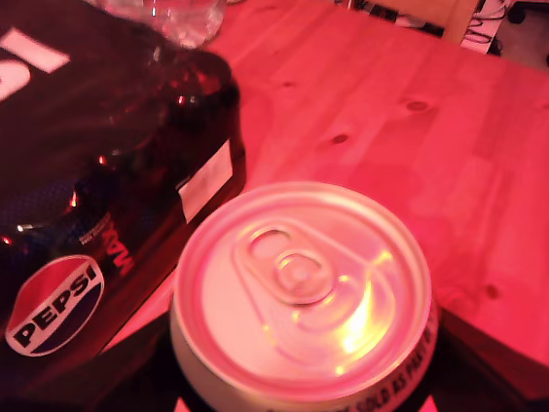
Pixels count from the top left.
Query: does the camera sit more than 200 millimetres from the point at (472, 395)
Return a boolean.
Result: false
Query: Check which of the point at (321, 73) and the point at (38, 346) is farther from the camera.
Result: the point at (321, 73)
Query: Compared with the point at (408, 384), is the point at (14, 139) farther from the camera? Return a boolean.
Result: true
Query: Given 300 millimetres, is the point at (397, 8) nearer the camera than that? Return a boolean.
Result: false
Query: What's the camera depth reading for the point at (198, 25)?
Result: 521 millimetres
